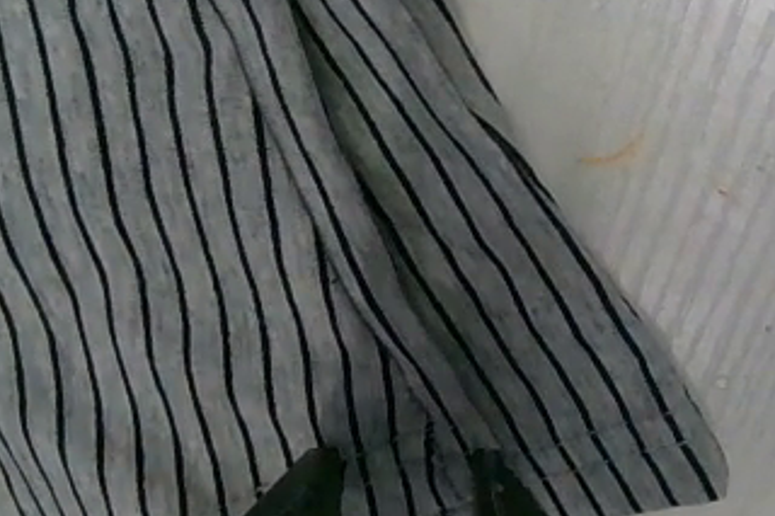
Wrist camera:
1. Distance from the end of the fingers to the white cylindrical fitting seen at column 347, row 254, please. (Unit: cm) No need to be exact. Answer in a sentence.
I don't see a white cylindrical fitting.
2. How far must the fingertips go to be at the grey striped underwear seen at column 35, row 151? (Unit: cm) No need to be exact. Reply in plain English.
Straight-line range from the fingertips to the grey striped underwear seen at column 35, row 151: 7 centimetres.
